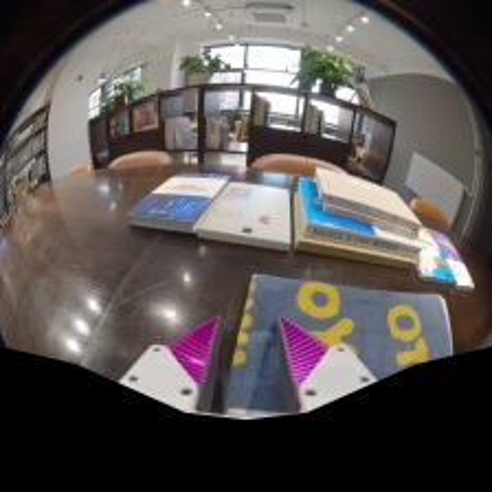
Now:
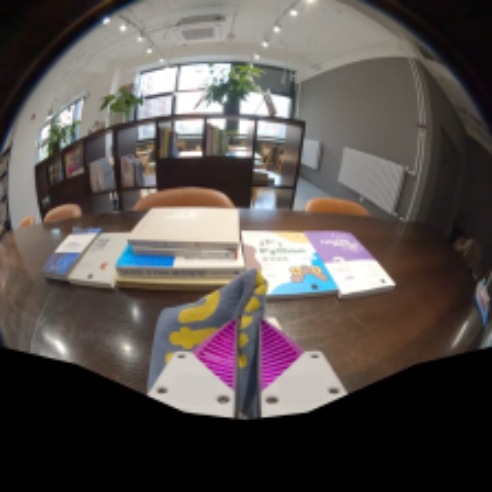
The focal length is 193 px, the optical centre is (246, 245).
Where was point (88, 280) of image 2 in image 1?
[244, 234]
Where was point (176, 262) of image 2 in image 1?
[376, 231]
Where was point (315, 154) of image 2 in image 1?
hidden
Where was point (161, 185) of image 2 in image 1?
[254, 153]
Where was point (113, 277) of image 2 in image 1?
[289, 237]
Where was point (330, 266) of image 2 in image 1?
[449, 262]
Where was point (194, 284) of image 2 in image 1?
[387, 258]
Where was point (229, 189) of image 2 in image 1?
hidden
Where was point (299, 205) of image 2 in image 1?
hidden
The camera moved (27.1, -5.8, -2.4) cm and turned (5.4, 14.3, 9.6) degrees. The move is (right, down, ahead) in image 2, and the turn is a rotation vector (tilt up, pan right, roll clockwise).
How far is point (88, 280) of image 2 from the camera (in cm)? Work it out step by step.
Same point in image 1: (244, 234)
Lens distortion: too large to triangulate
Depth by eye ≈ 30.6 cm
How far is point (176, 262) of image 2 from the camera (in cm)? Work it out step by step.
Same point in image 1: (376, 231)
Lens distortion: too large to triangulate
Depth by eye ≈ 34.1 cm
